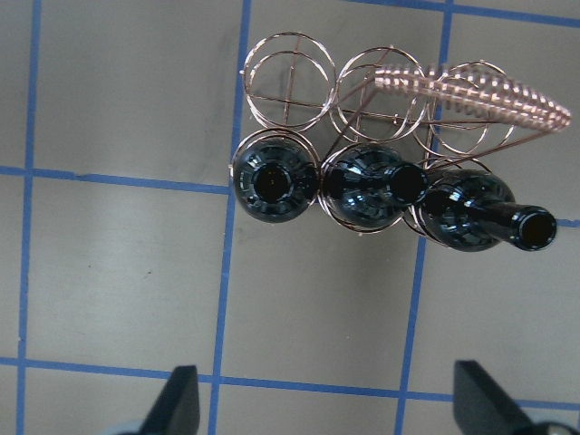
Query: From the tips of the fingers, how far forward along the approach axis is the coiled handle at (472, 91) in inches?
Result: Around 1.6 inches
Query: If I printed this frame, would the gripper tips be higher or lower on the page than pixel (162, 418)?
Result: Higher
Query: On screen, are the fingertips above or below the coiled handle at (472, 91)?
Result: Below
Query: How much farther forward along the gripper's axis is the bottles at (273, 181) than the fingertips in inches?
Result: Around 4.0 inches
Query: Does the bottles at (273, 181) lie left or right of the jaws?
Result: Left
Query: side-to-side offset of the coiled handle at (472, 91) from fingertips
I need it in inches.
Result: Right by 2.8 inches
